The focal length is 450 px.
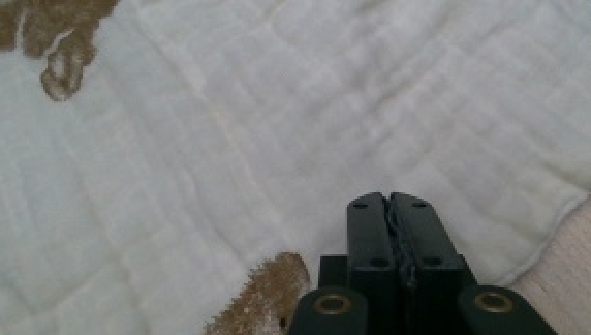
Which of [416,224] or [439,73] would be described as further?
[439,73]

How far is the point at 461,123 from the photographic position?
0.398 feet

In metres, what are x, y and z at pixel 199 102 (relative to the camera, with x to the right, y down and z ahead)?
(-0.028, -0.019, 0.141)

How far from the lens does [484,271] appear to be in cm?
10.0

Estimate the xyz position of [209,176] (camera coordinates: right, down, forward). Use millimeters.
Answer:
(-24, 3, 130)

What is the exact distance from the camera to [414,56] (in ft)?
0.437

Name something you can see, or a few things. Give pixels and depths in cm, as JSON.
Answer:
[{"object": "cloth", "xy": [325, 96], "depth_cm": 13.3}]

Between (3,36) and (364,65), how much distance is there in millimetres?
123

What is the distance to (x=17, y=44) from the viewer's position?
0.164 meters

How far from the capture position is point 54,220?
133 millimetres

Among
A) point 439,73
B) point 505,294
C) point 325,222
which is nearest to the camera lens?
point 505,294

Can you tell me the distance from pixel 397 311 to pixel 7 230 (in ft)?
0.376

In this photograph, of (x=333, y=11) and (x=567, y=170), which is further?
(x=333, y=11)

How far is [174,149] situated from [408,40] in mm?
77

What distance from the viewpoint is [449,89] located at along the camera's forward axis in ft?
0.415

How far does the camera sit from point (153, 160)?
13.5 cm

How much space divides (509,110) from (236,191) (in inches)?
3.11

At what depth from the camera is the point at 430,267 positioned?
69 mm
